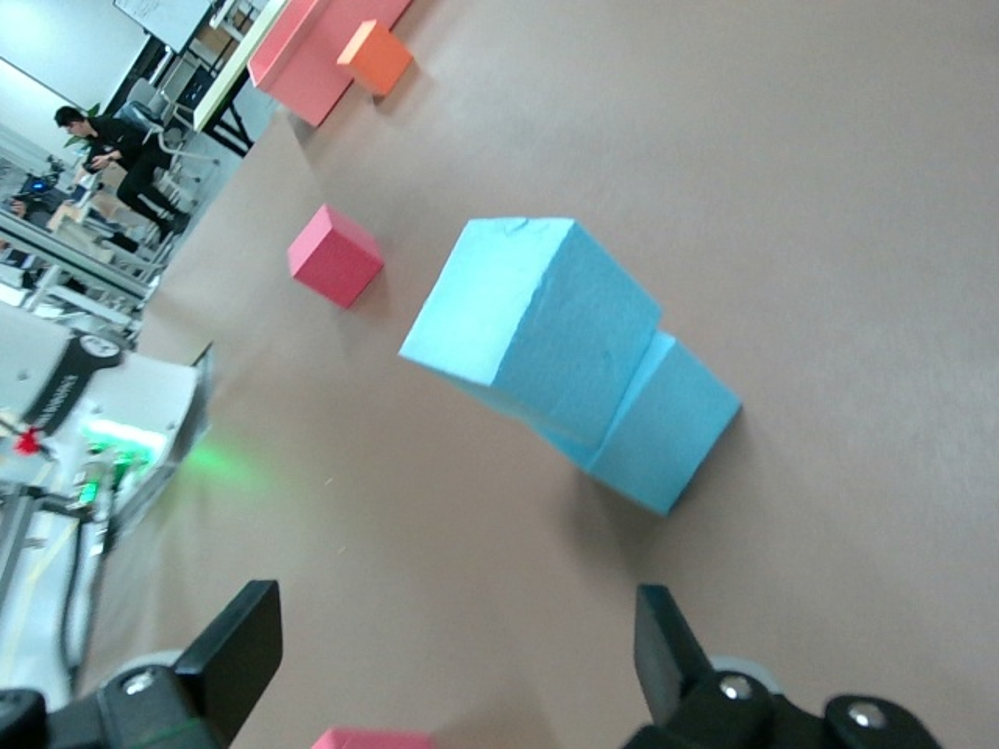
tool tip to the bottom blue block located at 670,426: 11.5 centimeters.
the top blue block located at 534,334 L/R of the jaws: Right.
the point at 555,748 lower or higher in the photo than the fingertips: Lower.
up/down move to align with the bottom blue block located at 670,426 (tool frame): Up: 3.1 centimeters.
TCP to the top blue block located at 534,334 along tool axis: 3.8 centimeters.
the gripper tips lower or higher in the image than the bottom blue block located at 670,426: Lower.
